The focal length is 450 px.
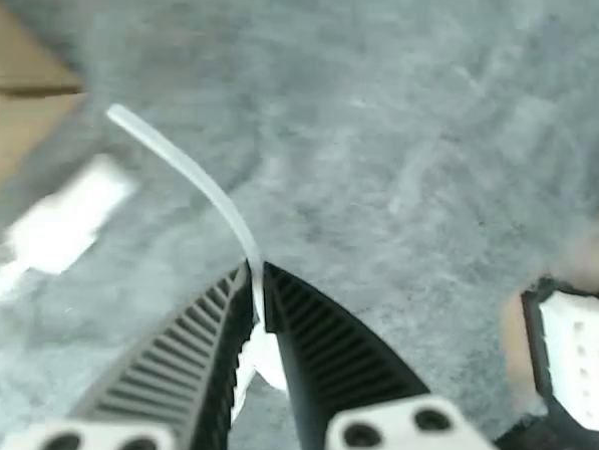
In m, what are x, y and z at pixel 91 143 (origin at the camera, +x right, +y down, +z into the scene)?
(-0.071, -0.028, 0.155)

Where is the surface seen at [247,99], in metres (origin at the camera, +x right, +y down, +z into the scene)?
(-0.017, -0.041, 0.148)

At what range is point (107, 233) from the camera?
168 mm

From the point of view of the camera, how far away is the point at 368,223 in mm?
162

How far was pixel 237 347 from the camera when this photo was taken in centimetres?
11.2

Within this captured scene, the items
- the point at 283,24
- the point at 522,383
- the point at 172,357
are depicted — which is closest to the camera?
the point at 172,357

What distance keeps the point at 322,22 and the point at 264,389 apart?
14.2 centimetres

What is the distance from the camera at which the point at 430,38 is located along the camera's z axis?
0.453 feet

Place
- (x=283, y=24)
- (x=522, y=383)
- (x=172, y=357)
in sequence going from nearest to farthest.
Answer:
(x=172, y=357), (x=283, y=24), (x=522, y=383)

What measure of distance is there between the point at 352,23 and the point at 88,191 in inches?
4.10

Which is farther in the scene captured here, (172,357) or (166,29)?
(166,29)

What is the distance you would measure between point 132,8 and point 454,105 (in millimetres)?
104

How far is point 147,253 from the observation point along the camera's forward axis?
0.170 meters

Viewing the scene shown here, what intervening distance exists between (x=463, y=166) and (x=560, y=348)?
8.1 cm

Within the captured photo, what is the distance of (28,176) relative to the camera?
16.1 centimetres

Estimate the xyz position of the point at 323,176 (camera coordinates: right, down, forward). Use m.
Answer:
(0.008, -0.017, 0.156)

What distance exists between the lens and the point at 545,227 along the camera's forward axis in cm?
15.9

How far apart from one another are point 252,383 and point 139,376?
0.108m

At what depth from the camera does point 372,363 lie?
9.4 cm

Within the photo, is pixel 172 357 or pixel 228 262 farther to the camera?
pixel 228 262

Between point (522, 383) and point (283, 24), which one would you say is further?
point (522, 383)

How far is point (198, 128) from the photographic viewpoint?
0.152 meters

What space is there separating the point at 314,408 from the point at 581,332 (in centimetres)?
12.7
